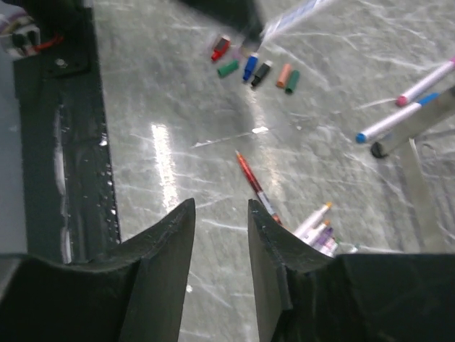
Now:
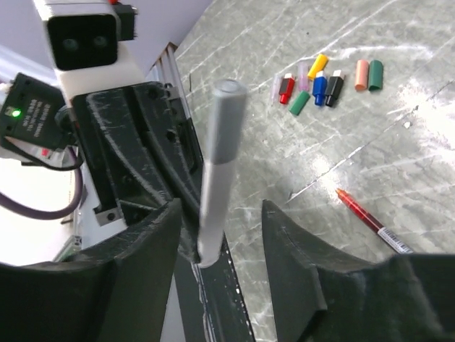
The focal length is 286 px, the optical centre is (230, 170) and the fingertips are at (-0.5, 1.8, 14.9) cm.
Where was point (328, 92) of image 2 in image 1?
[256, 73]
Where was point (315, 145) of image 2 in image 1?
[229, 110]
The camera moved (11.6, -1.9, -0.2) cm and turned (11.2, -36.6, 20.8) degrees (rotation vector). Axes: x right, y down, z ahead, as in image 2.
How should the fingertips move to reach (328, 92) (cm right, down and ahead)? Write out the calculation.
Same point in image 1: (256, 73)
Lens distortion: small
Without the rotation = (256, 73) rotated by (-11.2, 36.6, -20.8) degrees = (432, 74)
Shift in x = 432 - 328 = 104 px
Pixels from centre = 432 - 230 = 202 px
Depth = (focal length · move right - pixels from centre · move ahead) / shift = (286 · 11.6 - 202 · (-0.2)) / 104 = (3317.6 - (-40.4)) / 104 = 3358 / 104 = 32.3 cm
Right of the camera = (x - centre x) · depth / focal length = (328 - 230) · 32.3 / 286 = 11.1 cm
Down from the camera = (y - centre y) · depth / focal length = (92 - 170) · 32.3 / 286 = -8.8 cm
Offset = (right, down, depth) - fingertips = (11.1, -8.8, 32.3) - (-0.5, 1.8, 14.9) = (11.6, -10.6, 17.4) cm
Between the fingers? no
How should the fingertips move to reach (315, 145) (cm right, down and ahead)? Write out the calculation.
Same point in image 1: (229, 110)
Lens distortion: small
Without the rotation = (229, 110) rotated by (-11.2, 36.6, -20.8) degrees = (416, 128)
Shift in x = 416 - 315 = 101 px
Pixels from centre = 416 - 230 = 186 px
Depth = (focal length · move right - pixels from centre · move ahead) / shift = (286 · 11.6 - 186 · (-0.2)) / 101 = (3317.6 - (-37.2)) / 101 = 3354.8 / 101 = 33.2 cm
Right of the camera = (x - centre x) · depth / focal length = (315 - 230) · 33.2 / 286 = 9.9 cm
Down from the camera = (y - centre y) · depth / focal length = (145 - 170) · 33.2 / 286 = -2.9 cm
Offset = (right, down, depth) - fingertips = (9.9, -2.9, 33.2) - (-0.5, 1.8, 14.9) = (10.4, -4.7, 18.3) cm
Between the fingers? no
